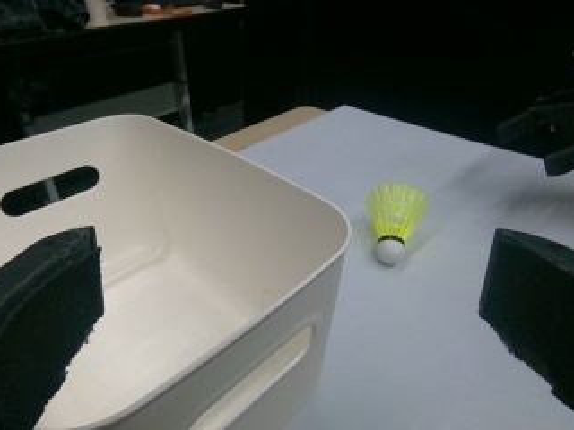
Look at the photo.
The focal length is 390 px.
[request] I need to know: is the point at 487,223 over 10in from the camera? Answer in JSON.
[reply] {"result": true}
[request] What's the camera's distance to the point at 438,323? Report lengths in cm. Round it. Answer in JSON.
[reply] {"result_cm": 35}
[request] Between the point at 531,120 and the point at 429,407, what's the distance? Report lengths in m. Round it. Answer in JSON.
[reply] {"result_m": 0.36}
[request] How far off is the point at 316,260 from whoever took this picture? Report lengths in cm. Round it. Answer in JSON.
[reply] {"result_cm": 25}
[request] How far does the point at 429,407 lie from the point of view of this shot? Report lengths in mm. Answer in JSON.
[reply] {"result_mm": 289}
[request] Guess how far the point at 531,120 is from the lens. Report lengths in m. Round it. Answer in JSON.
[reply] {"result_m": 0.48}
